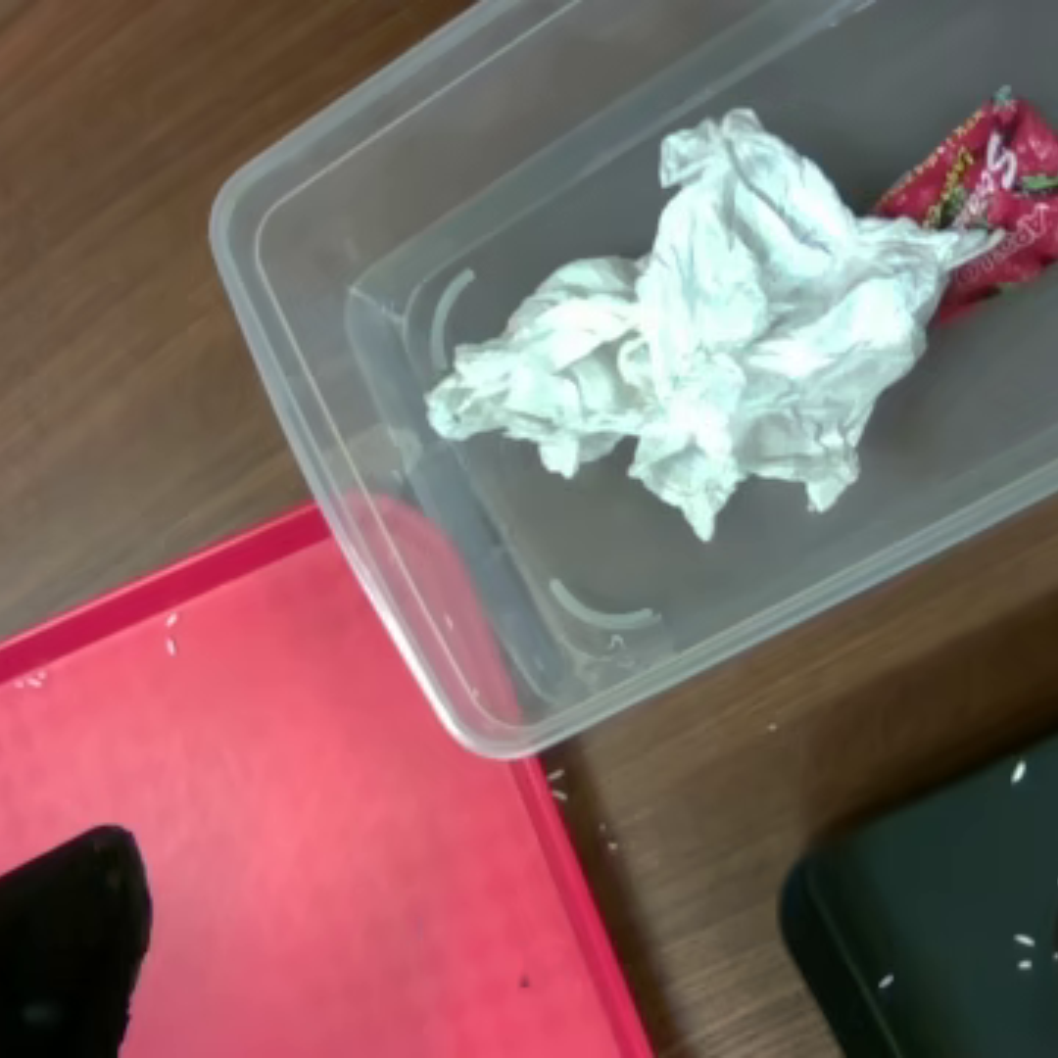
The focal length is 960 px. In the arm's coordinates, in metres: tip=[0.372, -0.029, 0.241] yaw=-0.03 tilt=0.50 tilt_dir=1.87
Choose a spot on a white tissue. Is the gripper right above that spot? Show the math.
White tissue: at (718, 351)
Spot straight below the gripper: (728, 656)
Gap right in the image ≈ -0.001 m
Gap up in the image ≈ 0.100 m
Image right, in the arm's axes = (cos(yaw), sin(yaw)) = (cos(-0.03), sin(-0.03)) = (1.000, -0.030)
Image up, in the arm's axes = (-sin(yaw), cos(yaw)) = (0.030, 1.000)
Move = gap right · image right + gap up · image up = -0.001 · (1.000, -0.030) + 0.100 · (0.030, 1.000) = (0.002, 0.100) m
Target = tip + move = (0.372, -0.029) + (0.002, 0.100) = (0.374, 0.071) m
Length of the move = √(0.002² + 0.100²) = 0.100 m
Lined up (within 0.02 m)? 0.100 ≥ 0.02, so no
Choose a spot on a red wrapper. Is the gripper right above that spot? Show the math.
Red wrapper: at (1000, 180)
Spot straight below the gripper: (728, 656)
Gap right in the image ≈ 0.089 m
Gap up in the image ≈ 0.157 m
Image right, in the arm's axes = (cos(yaw), sin(yaw)) = (cos(-0.03), sin(-0.03)) = (1.000, -0.030)
Image up, in the arm's axes = (-sin(yaw), cos(yaw)) = (0.030, 1.000)
Move = gap right · image right + gap up · image up = 0.089 · (1.000, -0.030) + 0.157 · (0.030, 1.000) = (0.094, 0.154) m
Target = tip + move = (0.372, -0.029) + (0.094, 0.154) = (0.466, 0.125) m
Length of the move = √(0.094² + 0.154²) = 0.180 m
Lined up (within 0.02 m)? 0.180 ≥ 0.02, so no
